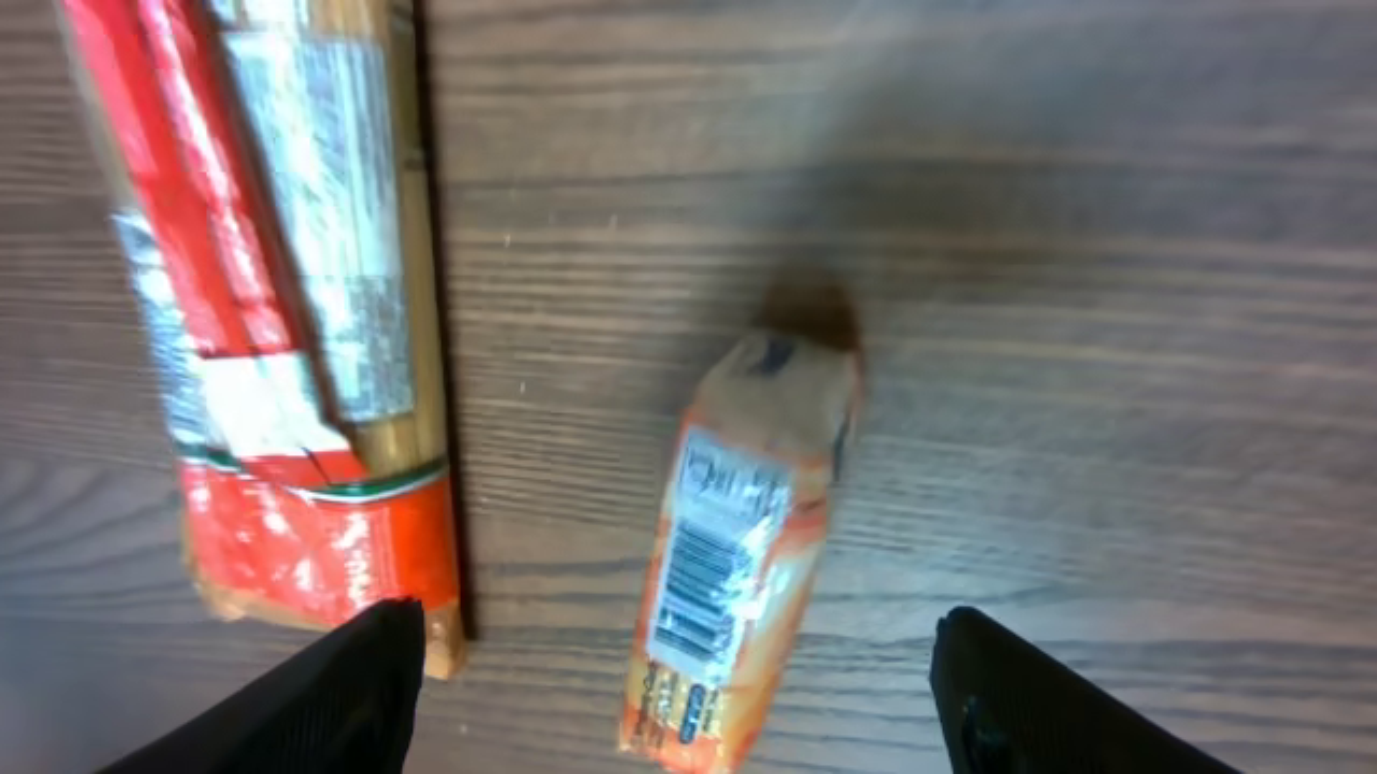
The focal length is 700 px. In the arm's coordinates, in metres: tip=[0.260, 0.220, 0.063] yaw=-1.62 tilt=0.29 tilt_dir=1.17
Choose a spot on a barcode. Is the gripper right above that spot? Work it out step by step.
Barcode: pixel (693, 581)
Spot straight below the gripper: (714, 564)
Gap right in the picture ~ -0.004 m
Gap up in the picture ~ -0.005 m
Picture right, in the arm's axes = (cos(yaw), sin(yaw)) = (cos(-1.62), sin(-1.62)) = (-0.049, -0.999)
Picture up, in the arm's axes = (-sin(yaw), cos(yaw)) = (0.999, -0.049)
Move = gap right * picture right + gap up * picture up = -0.004 * (-0.049, -0.999) + (-0.005) * (0.999, -0.049) = (-0.005, 0.004) m
Target = tip + move = (0.260, 0.220) + (-0.005, 0.004) = (0.255, 0.224) m
Length of the move = sqrt((-0.005)**2 + 0.004**2) = 0.006 m
Lined up (within 0.02 m)? 0.006 < 0.02, so yes
